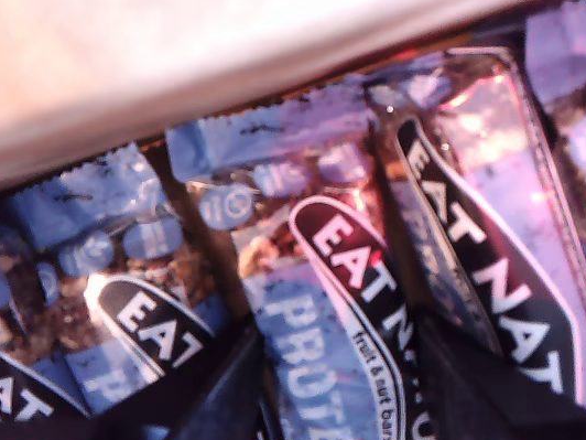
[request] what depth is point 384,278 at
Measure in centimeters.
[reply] 11.0 centimeters
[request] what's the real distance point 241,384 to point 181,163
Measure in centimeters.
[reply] 5.0 centimeters
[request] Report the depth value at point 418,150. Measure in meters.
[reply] 0.095 meters
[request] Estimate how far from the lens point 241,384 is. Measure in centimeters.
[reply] 11.0 centimeters
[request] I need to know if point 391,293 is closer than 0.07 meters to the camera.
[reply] no
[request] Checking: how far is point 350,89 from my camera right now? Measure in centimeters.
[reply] 10.0 centimeters
